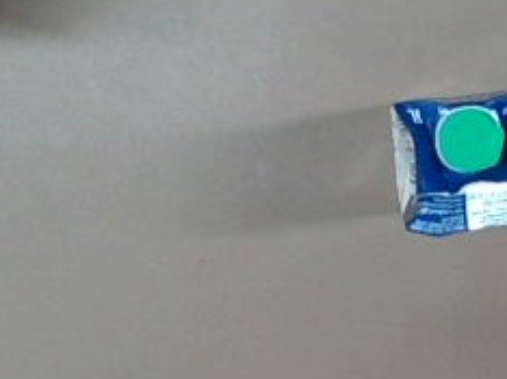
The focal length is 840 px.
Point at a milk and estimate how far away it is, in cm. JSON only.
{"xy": [464, 165], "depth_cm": 40.7}
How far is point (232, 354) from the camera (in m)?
0.640
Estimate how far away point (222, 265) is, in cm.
62.7
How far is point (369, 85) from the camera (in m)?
0.602
